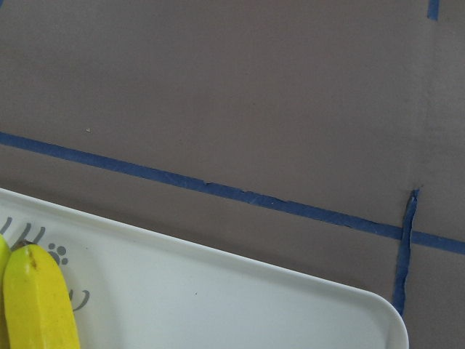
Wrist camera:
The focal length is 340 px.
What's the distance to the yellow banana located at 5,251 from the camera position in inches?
9.5
